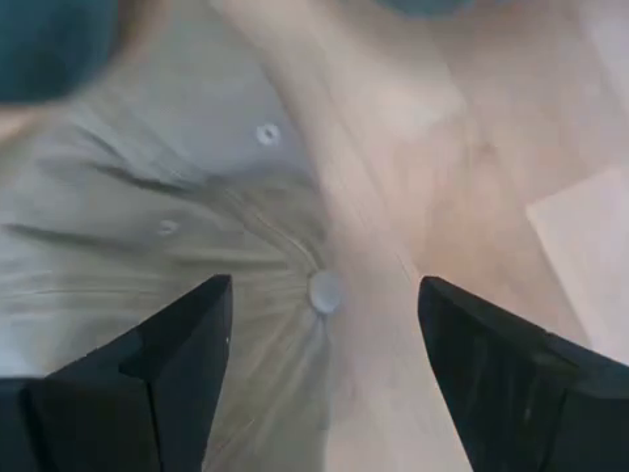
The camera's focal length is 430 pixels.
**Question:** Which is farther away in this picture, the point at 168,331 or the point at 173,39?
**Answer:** The point at 173,39.

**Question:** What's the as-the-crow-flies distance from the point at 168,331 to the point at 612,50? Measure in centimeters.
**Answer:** Approx. 18.2 cm.

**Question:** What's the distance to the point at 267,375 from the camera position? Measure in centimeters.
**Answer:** Approx. 18.2 cm.

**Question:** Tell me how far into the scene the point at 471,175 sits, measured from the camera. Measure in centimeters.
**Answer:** Approx. 17.4 cm.

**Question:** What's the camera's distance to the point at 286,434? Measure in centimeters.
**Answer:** Approx. 18.6 cm.

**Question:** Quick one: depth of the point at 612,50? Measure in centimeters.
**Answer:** Approx. 16.2 cm.

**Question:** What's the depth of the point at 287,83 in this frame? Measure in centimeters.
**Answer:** Approx. 18.0 cm.

